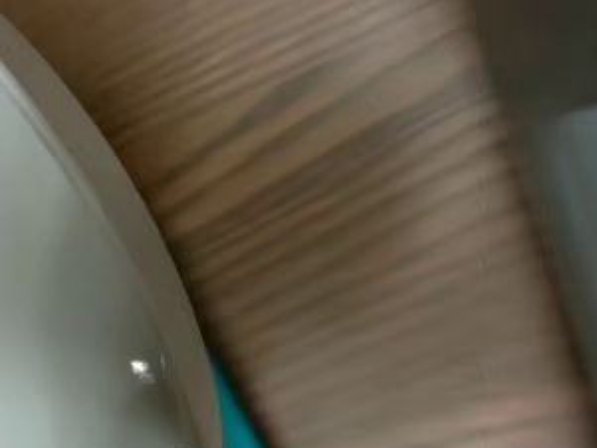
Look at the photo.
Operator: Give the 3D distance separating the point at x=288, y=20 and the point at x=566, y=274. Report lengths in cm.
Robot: Looks like 11.4 centimetres.
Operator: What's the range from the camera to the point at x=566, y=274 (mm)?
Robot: That's 206 millimetres.
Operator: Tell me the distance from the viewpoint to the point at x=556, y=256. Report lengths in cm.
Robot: Close to 20.6 centimetres.
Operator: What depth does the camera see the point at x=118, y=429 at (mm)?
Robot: 117 millimetres from the camera.
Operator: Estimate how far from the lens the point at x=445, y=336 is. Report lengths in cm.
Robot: 21.1 centimetres.
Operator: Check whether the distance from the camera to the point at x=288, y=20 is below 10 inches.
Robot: yes
